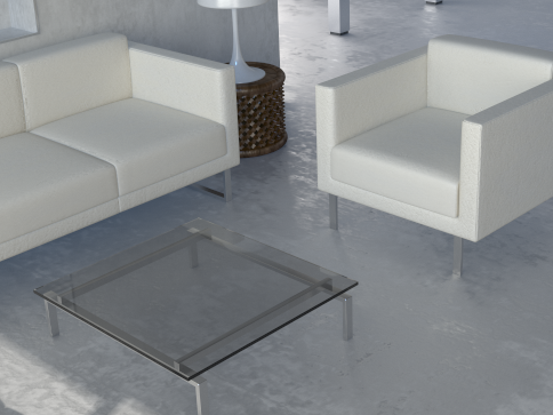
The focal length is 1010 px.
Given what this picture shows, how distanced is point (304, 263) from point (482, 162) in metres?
0.70

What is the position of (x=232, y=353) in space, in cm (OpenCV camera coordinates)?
(-13, 42, 291)

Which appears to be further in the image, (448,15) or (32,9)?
(448,15)

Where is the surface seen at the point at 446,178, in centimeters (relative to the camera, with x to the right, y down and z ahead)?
(59, -10, 357)

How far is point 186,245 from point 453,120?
123 cm

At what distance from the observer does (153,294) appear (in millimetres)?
3245

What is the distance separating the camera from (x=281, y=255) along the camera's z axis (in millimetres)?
3461

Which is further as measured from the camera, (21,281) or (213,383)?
(21,281)

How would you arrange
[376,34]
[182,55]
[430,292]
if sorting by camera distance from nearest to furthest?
1. [430,292]
2. [182,55]
3. [376,34]

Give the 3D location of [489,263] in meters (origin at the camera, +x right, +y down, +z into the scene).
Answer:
(0.78, 0.21, 3.76)

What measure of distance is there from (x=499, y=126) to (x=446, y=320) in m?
0.69

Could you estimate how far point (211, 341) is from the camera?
297 centimetres

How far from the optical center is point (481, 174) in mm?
3472

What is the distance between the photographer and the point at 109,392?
3.09 m

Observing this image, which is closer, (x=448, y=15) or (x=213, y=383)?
(x=213, y=383)

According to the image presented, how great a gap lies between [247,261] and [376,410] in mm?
735

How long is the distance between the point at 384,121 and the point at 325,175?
352 millimetres

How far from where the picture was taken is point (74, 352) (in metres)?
3.30

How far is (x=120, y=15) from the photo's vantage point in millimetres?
4696

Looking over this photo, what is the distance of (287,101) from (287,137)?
65 centimetres

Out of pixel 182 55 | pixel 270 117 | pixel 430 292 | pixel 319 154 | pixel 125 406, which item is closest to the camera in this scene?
pixel 125 406

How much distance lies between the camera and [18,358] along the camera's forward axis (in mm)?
3280

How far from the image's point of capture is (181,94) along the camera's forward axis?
4333 mm
